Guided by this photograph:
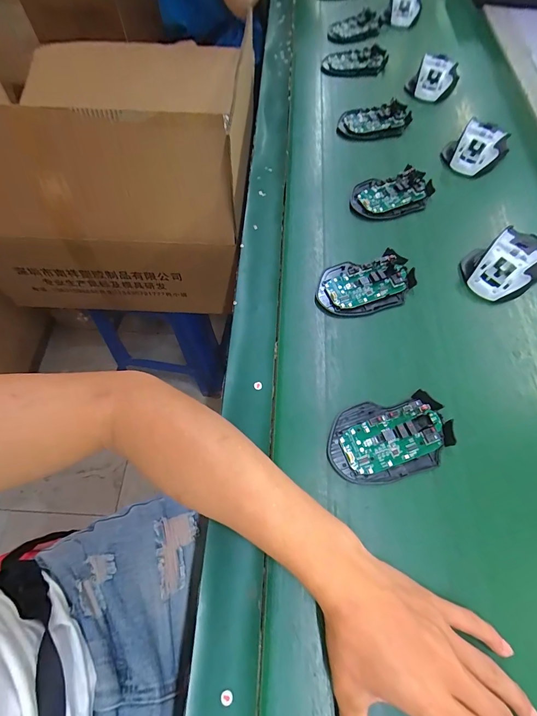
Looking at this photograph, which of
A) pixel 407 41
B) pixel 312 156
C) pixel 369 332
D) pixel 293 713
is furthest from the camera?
pixel 407 41

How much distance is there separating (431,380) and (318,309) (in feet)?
0.47

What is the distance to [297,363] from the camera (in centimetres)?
36.7

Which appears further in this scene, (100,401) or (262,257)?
(262,257)

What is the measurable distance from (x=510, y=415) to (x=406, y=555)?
0.571 ft

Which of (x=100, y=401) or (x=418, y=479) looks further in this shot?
(x=418, y=479)

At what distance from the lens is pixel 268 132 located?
1.709 feet

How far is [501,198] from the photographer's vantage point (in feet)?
1.57

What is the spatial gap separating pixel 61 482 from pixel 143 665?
776 mm

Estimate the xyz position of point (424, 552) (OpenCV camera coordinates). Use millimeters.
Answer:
(130, 163, 290)

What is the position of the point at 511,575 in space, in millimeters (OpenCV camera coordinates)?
(202, 181, 288)

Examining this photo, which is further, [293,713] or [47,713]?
[47,713]

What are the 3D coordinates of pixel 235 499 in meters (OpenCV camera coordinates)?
(-0.025, 0.106, 0.260)

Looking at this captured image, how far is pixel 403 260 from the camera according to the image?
1.357 feet

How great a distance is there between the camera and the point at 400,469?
1.033 ft

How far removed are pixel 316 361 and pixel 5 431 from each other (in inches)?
10.50

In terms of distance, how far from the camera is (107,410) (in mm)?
281

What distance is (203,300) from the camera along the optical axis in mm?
713

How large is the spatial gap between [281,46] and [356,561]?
82.7 cm

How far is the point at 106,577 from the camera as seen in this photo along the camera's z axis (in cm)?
42.0

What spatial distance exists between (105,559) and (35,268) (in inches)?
20.07

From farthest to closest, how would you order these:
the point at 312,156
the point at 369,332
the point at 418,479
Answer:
the point at 312,156 > the point at 369,332 > the point at 418,479

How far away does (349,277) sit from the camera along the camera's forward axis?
406 mm
